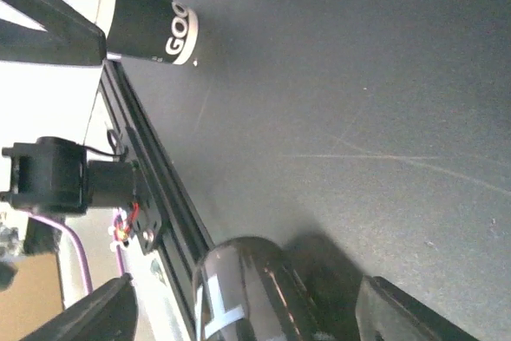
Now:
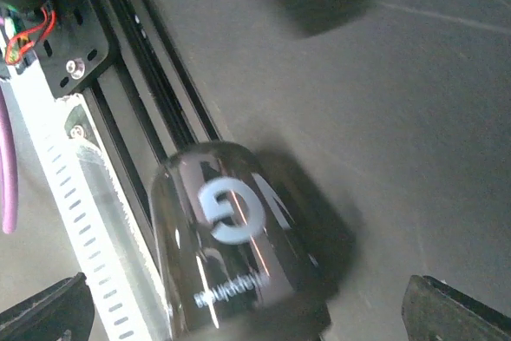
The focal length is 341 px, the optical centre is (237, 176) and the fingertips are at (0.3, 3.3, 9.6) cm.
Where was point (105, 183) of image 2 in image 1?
[172, 311]
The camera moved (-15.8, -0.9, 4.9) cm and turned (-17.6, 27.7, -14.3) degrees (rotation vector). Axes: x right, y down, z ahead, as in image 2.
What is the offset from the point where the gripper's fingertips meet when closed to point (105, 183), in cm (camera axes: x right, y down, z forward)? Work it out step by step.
Same point in image 1: (172, 311)
Lens distortion: small
Without the rotation = (172, 311) rotated by (17.6, -27.7, 14.3) degrees = (-48, 172)
Disparity in x = -48 - 105 = -153 px
Pixels from centre = -48 - 237 = -285 px
Depth = (focal length × move right - pixels from centre × move ahead) / disparity = (341 × (-15.8) - (-285) × 4.9) / (-153) = (-5387.8 - (-1396.5)) / (-153) = -3991.3 / (-153) = 26.1 cm
Right of the camera = (x - centre x) × depth / focal length = (105 - 237) × 26.1 / 341 = -10.1 cm
Down from the camera = (y - centre y) × depth / focal length = (183 - 176) × 26.1 / 341 = 0.5 cm
From the fingertips = (right, down, depth) - fingertips = (-10.1, 0.5, 26.1) - (0.3, 3.3, 9.6) = (-10.4, -2.8, 16.5) cm
Between the fingers? no
